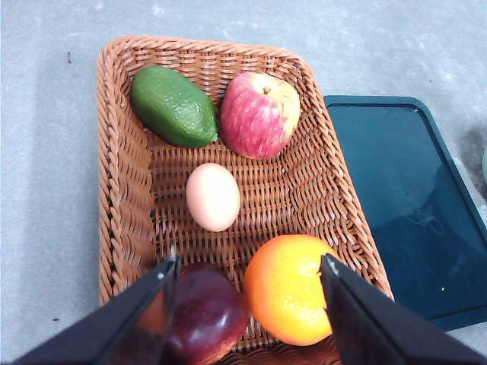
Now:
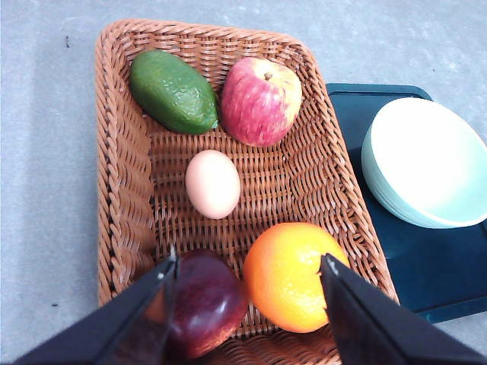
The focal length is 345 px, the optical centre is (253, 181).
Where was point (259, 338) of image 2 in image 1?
[259, 351]
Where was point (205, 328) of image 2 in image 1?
[205, 342]
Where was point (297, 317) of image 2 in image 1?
[298, 330]
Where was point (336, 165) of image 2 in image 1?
[335, 177]
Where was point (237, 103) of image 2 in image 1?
[236, 117]
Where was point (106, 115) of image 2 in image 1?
[108, 131]
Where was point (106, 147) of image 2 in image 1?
[107, 162]
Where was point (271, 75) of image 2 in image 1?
[269, 89]
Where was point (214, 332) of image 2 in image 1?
[215, 346]
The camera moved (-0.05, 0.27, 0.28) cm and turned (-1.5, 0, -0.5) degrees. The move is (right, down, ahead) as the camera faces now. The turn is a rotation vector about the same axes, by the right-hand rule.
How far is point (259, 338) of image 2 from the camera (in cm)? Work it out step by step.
Match in image 1: (259, 351)
Lens distortion: small
With the camera's turn undone = (259, 351) rotated by (1.5, 0, 0.5) degrees = (257, 340)
Parallax in x = 257 - 259 = -2 px, too small to triangulate
Estimated depth ≈ 26.1 cm
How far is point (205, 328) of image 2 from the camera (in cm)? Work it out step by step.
Match in image 1: (205, 342)
Lens distortion: small
With the camera's turn undone = (205, 342) rotated by (1.5, 0, 0.5) degrees = (204, 331)
Parallax in y = 331 - 328 = 3 px, too small to triangulate
Estimated depth ≈ 20.6 cm
